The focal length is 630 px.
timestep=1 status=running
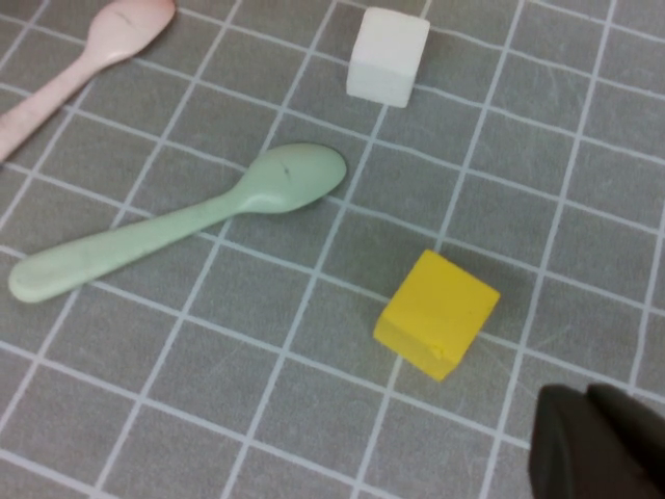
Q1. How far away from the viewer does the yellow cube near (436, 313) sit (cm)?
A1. 24.7

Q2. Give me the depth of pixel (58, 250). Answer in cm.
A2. 28.2

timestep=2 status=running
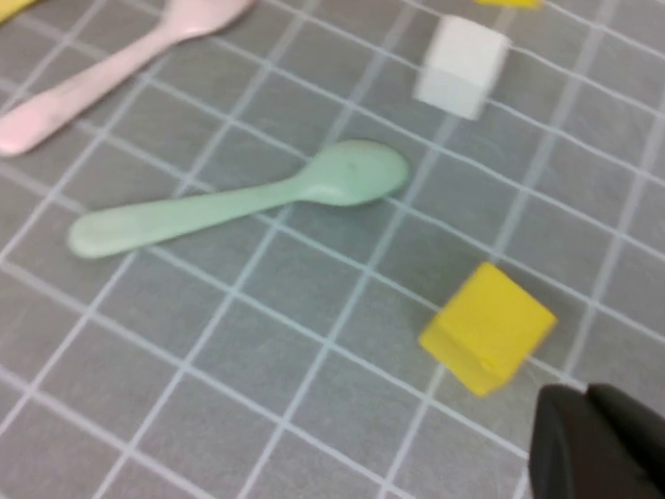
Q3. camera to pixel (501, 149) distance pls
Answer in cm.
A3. 32.3

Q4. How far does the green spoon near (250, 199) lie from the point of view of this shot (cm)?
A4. 29.6

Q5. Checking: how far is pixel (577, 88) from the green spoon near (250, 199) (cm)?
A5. 18.7

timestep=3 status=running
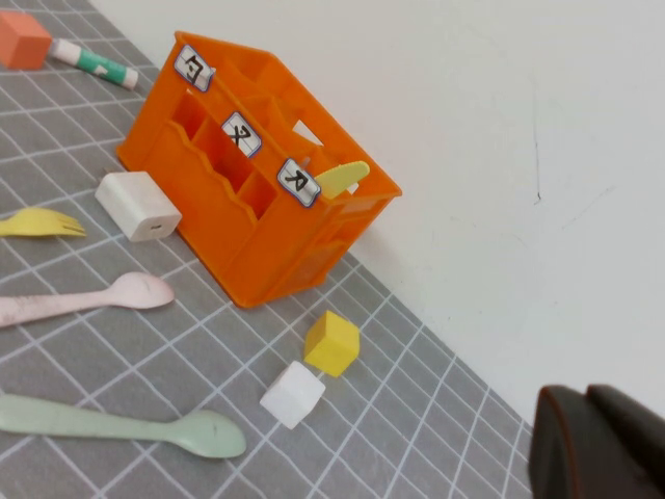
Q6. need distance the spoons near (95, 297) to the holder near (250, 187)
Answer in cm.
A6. 14.8

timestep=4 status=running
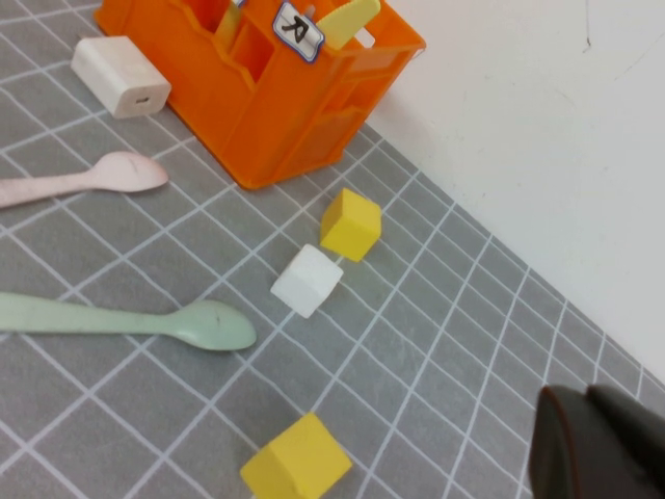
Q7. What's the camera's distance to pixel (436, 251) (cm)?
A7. 57.0

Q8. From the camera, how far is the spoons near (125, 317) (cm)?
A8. 34.5

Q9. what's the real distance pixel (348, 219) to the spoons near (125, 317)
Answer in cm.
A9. 18.4

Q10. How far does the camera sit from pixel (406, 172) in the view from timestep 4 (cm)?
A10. 63.3

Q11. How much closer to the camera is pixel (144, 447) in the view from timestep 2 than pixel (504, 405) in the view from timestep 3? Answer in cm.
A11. 43.5

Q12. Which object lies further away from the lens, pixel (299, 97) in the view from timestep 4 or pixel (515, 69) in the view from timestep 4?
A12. pixel (515, 69) in the view from timestep 4

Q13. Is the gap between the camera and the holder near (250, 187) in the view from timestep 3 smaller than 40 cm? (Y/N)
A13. N.

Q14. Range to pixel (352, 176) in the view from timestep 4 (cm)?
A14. 57.5

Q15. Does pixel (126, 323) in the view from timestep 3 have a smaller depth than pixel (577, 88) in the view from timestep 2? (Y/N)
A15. N.

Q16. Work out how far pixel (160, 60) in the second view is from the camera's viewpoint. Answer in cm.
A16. 32.8

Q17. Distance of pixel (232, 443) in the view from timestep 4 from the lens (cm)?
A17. 33.8

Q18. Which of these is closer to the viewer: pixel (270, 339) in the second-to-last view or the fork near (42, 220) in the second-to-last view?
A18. fork near (42, 220) in the second-to-last view

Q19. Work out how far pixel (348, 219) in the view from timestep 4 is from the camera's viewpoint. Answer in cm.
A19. 46.4

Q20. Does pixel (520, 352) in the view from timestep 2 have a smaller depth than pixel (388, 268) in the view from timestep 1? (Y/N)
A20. Y.

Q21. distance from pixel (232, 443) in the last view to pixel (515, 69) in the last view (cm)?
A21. 42.8

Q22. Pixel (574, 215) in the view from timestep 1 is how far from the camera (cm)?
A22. 30.7

